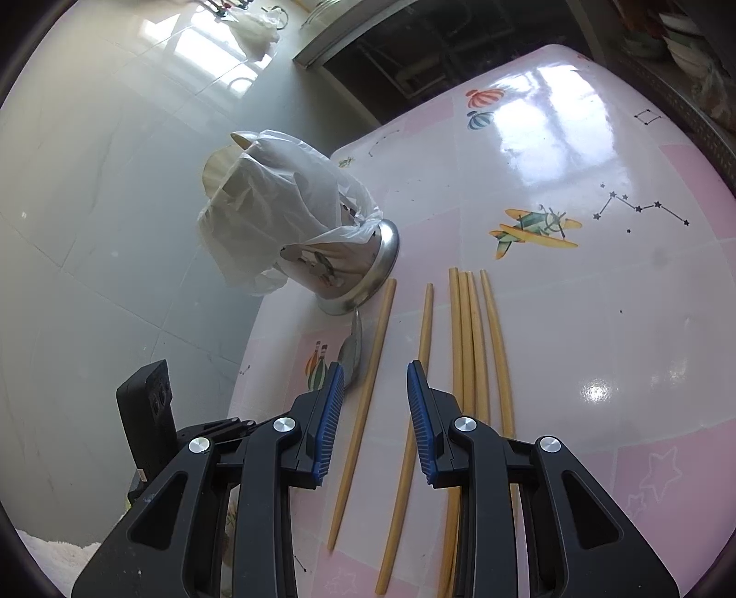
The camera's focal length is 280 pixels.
The range from the camera to the spot at pixel [454, 144] is twenty-nine centimetres.
The camera sees the spot at pixel [462, 243] at a depth of twenty-two centimetres.
For the spot at pixel [223, 304] versus the spot at pixel [473, 72], closer to the camera is the spot at pixel [223, 304].
The camera sees the spot at pixel [507, 96] at a depth of twenty-seven centimetres.
Along the depth axis, the spot at pixel [312, 381] lies beyond the spot at pixel [518, 495] by sixteen centimetres.
Taking depth into account, the spot at pixel [454, 144] and the spot at pixel [473, 72] are one hundred seventeen centimetres apart.
